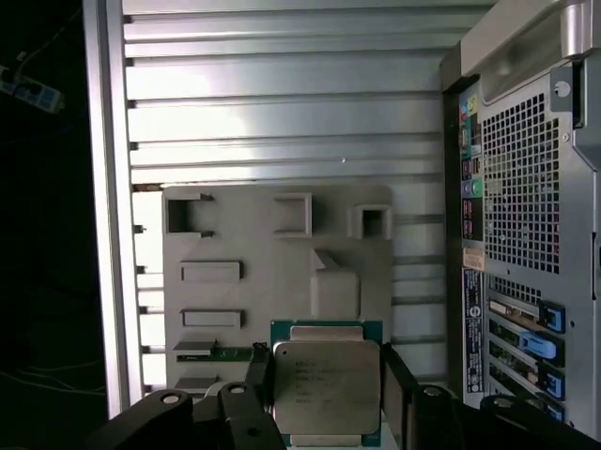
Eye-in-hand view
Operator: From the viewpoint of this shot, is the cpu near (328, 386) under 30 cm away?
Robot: Yes.
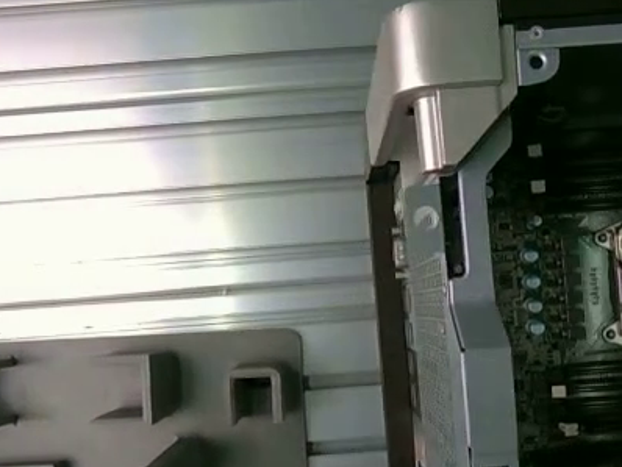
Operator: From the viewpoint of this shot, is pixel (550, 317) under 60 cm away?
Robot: Yes.
